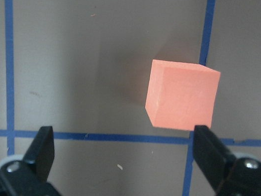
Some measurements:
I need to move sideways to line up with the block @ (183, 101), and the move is 65 millimeters right.
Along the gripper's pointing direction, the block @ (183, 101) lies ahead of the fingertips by 79 millimeters.
